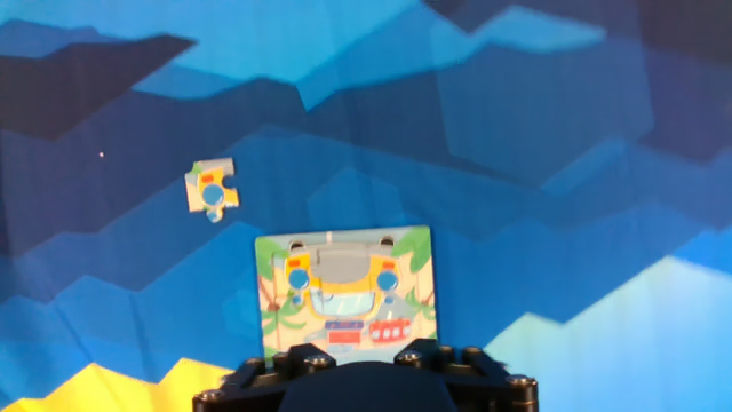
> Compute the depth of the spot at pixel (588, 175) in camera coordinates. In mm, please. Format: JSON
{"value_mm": 429}
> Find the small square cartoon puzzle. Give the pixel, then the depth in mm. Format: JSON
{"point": [347, 300], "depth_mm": 439}
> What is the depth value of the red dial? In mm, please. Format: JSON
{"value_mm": null}
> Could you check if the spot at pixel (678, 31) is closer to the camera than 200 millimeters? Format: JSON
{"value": false}
